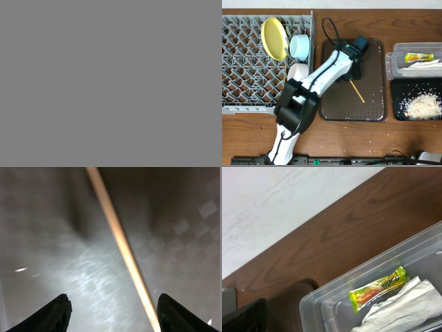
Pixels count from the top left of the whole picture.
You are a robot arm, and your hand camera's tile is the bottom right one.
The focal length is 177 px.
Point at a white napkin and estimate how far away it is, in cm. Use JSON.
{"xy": [398, 312], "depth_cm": 32.9}
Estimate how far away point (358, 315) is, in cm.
38.2
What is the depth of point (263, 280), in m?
0.57
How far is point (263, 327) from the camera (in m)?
0.09
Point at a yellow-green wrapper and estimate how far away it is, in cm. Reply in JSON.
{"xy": [378, 289], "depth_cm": 35.8}
